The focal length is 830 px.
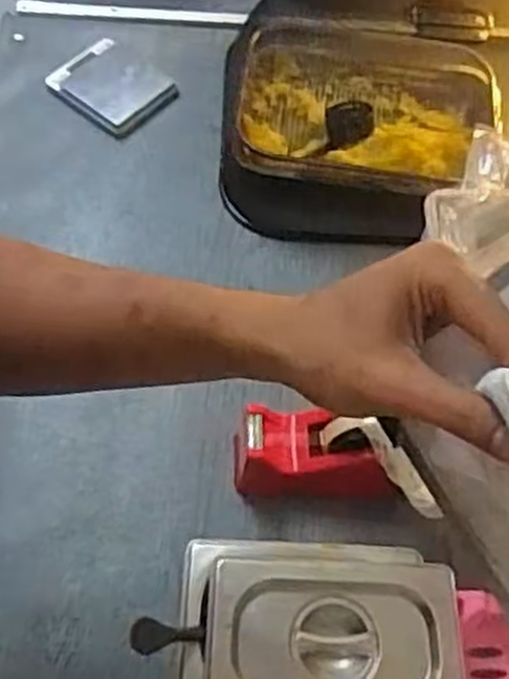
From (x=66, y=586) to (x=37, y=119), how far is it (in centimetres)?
54.7

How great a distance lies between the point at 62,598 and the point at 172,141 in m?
0.51

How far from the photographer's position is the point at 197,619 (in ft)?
1.99

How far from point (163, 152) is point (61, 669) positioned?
547mm

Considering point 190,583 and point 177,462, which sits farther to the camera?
point 177,462

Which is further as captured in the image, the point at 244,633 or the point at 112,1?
the point at 112,1

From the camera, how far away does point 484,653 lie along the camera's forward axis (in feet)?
2.28

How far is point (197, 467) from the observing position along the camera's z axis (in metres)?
0.76

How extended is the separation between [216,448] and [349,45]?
0.53 m

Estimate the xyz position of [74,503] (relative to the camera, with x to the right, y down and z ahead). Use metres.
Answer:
(-0.157, 0.140, 0.745)

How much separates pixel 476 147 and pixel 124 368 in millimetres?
480

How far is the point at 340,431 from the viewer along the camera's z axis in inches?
27.98

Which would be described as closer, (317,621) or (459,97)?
(317,621)

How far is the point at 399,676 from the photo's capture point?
595 mm

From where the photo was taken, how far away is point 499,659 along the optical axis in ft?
2.27

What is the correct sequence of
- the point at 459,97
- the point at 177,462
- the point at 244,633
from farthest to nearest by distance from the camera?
the point at 459,97, the point at 177,462, the point at 244,633

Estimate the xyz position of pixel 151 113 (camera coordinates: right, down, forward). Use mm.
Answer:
(-123, -271, 963)

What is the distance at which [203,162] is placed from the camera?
0.95 metres

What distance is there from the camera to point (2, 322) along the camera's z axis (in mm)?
424

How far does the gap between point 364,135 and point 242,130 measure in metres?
0.14

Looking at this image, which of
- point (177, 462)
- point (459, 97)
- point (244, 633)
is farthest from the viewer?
point (459, 97)

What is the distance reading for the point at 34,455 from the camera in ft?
2.50

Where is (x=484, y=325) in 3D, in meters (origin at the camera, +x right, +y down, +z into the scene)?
(0.091, -0.006, 0.325)
